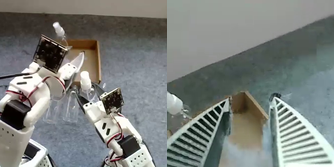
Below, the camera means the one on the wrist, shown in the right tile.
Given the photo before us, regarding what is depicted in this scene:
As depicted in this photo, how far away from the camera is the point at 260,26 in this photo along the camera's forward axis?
53.2cm

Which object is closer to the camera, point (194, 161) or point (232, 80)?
point (194, 161)

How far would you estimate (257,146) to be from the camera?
37.1 centimetres

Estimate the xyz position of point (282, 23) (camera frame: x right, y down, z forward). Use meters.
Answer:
(0.081, -0.151, 0.561)

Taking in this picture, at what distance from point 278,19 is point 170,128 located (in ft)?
1.146

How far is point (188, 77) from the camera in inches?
19.92

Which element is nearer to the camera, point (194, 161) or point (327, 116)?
point (194, 161)

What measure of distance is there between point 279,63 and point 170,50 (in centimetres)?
23.9

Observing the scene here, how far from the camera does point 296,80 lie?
468 mm

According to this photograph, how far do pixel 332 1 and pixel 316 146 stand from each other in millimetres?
590

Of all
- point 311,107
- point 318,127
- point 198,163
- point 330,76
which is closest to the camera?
point 198,163

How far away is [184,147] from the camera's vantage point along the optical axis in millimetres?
94

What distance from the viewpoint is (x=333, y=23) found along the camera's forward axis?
1.968ft

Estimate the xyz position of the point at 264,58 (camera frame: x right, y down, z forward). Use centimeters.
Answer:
(3.4, -6.0, 52.8)

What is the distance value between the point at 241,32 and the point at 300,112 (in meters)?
0.228

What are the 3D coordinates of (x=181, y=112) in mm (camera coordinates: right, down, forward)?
(-97, 41, 312)

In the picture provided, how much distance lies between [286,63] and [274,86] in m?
0.076

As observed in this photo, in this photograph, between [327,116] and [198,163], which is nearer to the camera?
[198,163]

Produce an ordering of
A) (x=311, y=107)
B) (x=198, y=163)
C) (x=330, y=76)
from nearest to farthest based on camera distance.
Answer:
(x=198, y=163)
(x=311, y=107)
(x=330, y=76)

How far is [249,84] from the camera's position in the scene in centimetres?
47.3

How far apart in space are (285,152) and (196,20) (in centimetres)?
40.1

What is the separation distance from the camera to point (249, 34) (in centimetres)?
52.9

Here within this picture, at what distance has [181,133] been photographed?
10.1cm
